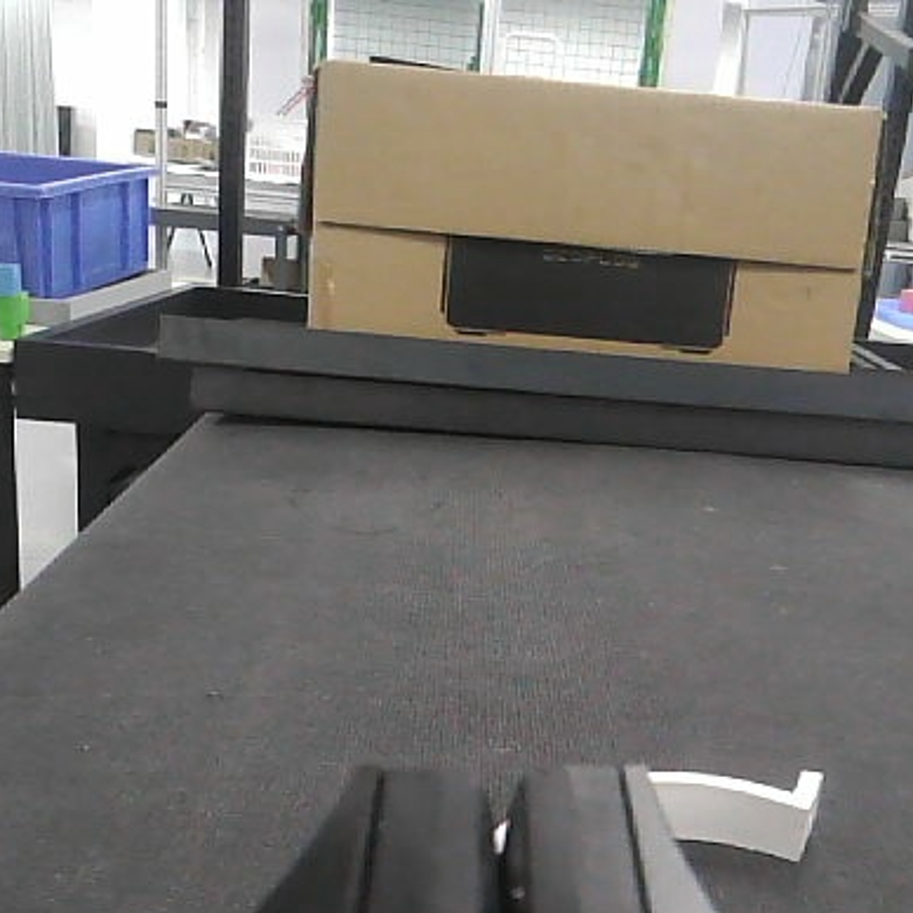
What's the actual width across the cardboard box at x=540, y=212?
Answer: Best guess: 20.7 cm.
